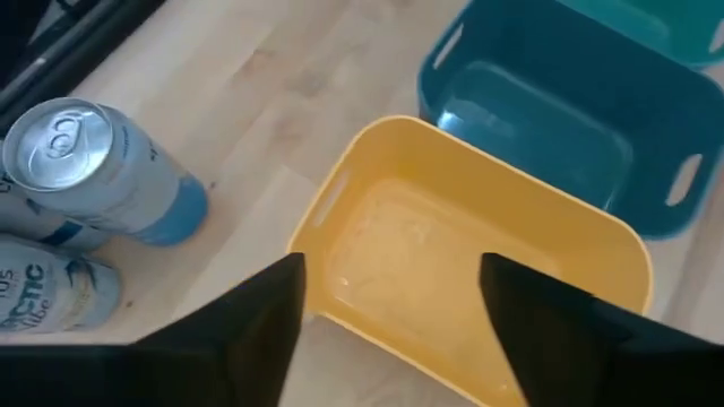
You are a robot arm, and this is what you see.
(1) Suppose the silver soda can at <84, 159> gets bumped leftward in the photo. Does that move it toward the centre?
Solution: no
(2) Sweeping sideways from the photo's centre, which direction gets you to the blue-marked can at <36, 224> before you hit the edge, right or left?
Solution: left
